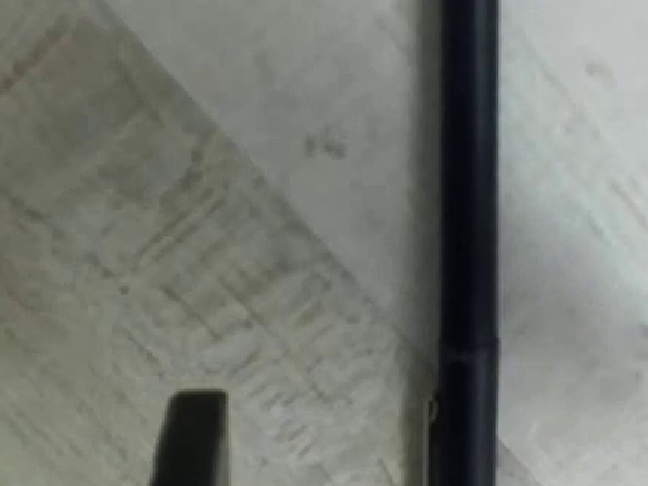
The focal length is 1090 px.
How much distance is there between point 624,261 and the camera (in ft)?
0.607

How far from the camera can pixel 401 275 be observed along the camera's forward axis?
18.6 cm

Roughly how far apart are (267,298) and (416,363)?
1.13 inches

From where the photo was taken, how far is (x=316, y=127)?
0.178 meters

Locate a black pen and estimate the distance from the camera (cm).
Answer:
(469,155), 17.2 cm

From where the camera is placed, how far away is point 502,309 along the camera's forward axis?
0.188 m

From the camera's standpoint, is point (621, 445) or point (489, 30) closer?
point (489, 30)

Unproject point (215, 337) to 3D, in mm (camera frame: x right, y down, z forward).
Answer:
(-19, 17, 190)

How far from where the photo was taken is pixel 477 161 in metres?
0.172

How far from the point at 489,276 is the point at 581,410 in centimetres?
3.4

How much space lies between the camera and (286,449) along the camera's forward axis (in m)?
0.196

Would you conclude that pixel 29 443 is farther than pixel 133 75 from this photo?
Yes

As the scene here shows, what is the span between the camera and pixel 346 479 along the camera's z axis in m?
0.198

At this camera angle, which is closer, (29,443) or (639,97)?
(639,97)

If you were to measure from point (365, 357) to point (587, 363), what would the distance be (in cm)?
3.9

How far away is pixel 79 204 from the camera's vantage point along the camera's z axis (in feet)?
0.599

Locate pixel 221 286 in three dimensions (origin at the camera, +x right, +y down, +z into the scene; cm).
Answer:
(-1.8, 0.8, 18.7)

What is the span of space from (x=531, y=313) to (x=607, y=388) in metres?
0.020
